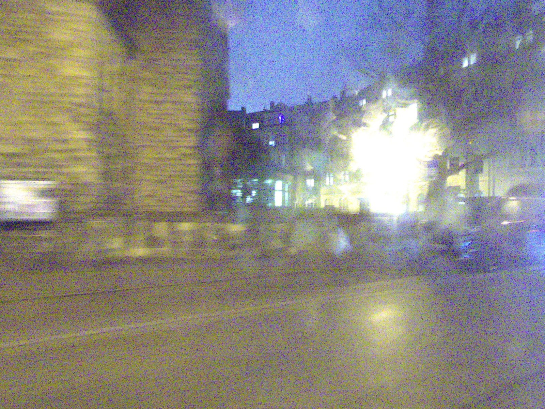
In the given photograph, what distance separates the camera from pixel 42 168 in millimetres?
8892

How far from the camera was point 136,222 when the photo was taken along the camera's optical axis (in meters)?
8.95

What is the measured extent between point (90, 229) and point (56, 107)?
3237 millimetres

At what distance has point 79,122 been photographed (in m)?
8.96

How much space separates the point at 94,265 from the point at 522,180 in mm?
35343

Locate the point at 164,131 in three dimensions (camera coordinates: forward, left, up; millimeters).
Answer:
(12222, 3941, 2553)

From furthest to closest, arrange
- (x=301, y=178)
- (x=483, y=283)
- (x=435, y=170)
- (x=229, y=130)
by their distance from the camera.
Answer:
1. (x=301, y=178)
2. (x=229, y=130)
3. (x=435, y=170)
4. (x=483, y=283)

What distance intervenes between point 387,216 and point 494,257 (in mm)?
4123

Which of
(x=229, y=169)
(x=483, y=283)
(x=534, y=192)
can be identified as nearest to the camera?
(x=483, y=283)

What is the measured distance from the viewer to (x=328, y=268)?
8.21 m

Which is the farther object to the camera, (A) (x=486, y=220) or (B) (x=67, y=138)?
(B) (x=67, y=138)

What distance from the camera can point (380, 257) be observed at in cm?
949

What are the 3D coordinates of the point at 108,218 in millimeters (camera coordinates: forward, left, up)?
(8889, 4327, -353)

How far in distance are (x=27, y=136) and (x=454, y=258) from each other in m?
11.4

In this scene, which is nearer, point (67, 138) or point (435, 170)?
point (67, 138)

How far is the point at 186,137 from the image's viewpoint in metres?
12.2

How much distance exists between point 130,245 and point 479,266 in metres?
8.88

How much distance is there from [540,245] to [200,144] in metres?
11.8

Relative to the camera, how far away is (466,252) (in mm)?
8095

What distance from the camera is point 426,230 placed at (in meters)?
8.77

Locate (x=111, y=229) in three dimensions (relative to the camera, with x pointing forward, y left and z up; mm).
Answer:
(8903, 4267, -629)

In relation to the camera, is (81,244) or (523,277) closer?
(523,277)

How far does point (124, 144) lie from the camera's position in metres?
11.6
